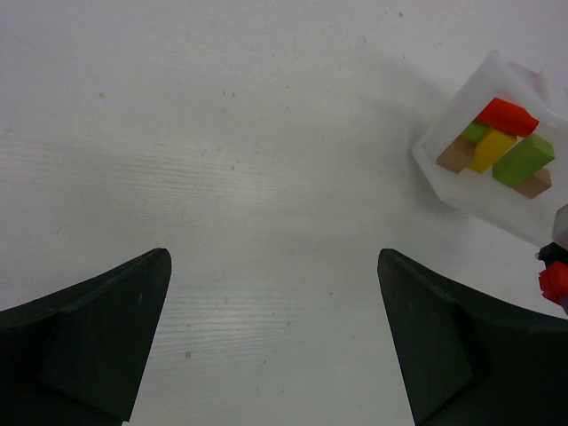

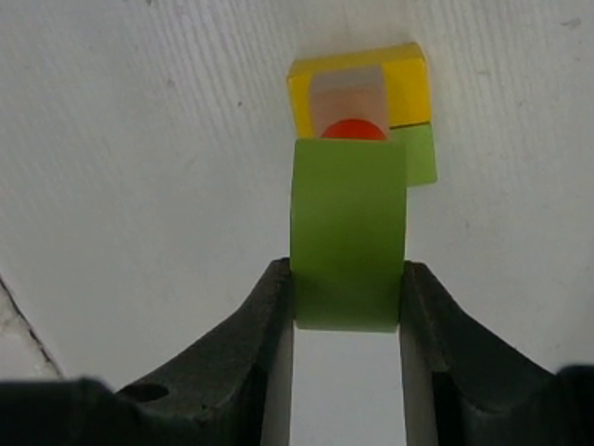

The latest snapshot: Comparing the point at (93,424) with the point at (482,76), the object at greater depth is the point at (482,76).
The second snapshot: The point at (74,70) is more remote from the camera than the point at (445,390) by 172 mm.
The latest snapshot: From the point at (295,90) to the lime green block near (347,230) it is 101 mm.
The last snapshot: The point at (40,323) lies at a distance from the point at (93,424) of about 281 mm.
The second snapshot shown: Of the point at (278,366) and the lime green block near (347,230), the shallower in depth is the point at (278,366).
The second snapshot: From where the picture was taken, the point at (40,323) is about 299 mm away.
